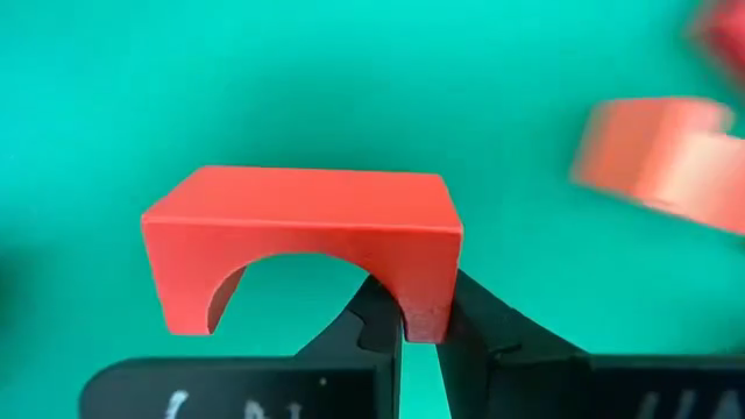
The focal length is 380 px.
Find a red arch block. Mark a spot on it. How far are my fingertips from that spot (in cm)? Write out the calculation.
Where the fingertips would meet: pixel (410, 279), depth ≈ 11.0 cm
Red arch block: pixel (245, 214), depth ≈ 6.8 cm
Ahead = object depth − fingertip depth = 6.8 − 11.0 = -4.2 cm
Right of the fingertips ≈ -3.4 cm
Down from the fingertips ≈ -1.9 cm
Distance = √(ahead² + right² + down²) = √((-4.2)² + (-3.4)² + (-1.9)²) = 5.7 cm
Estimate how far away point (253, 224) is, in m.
0.067
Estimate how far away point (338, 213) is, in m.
0.071
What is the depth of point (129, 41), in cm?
9.8
